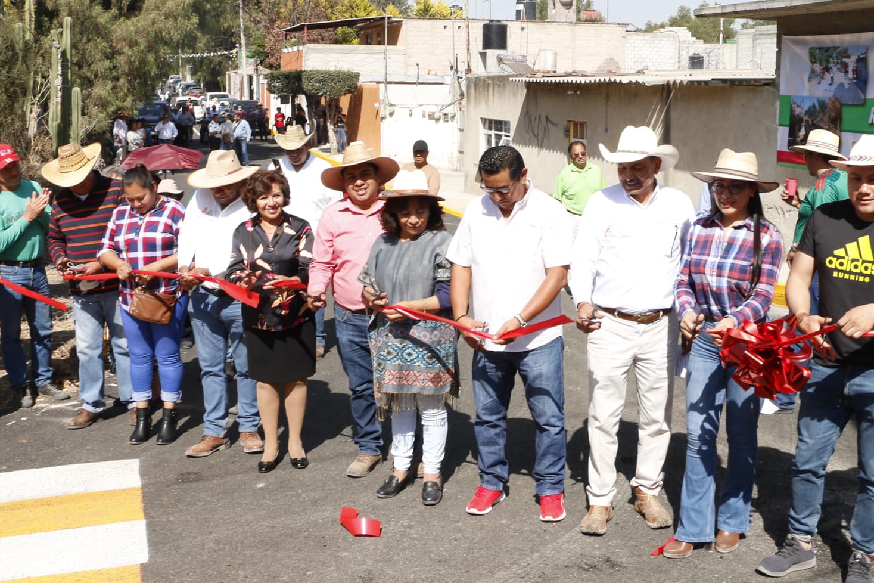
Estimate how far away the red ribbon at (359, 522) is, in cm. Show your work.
Edges: (340, 515), (380, 535)
True size: about 23.9 cm
Size in pixels = sqrt((380 - 340)^2 + (535 - 515)^2) = 45 px
Focal length: about 890 px
Distance = focal length * true size / size in pixels = 890 * 23.9 / 45 = 472.7 cm
